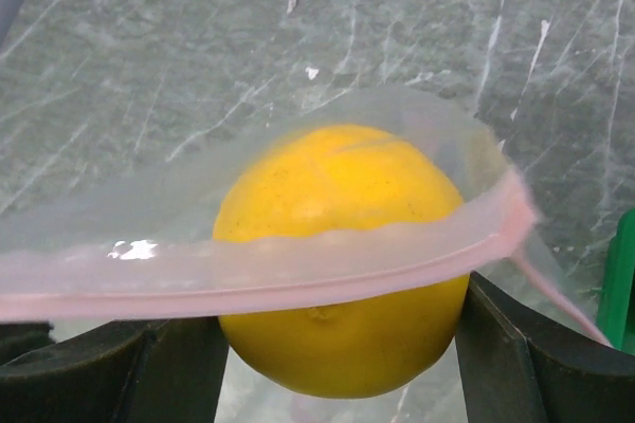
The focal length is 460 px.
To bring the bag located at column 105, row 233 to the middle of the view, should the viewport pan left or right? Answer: Left
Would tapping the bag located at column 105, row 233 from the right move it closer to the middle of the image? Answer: No
